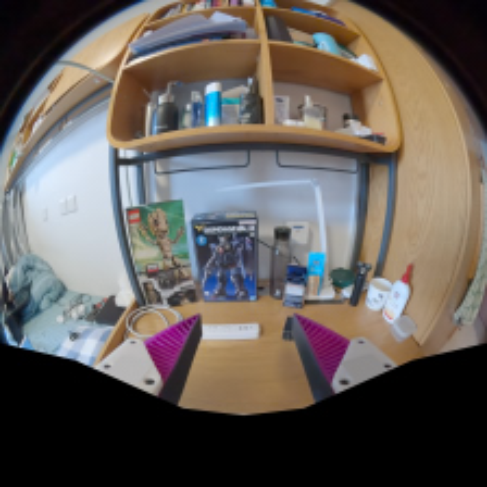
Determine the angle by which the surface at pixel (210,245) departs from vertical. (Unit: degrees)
4 degrees

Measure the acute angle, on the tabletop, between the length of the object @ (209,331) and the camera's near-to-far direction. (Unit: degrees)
90 degrees

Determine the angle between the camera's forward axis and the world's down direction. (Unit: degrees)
69 degrees

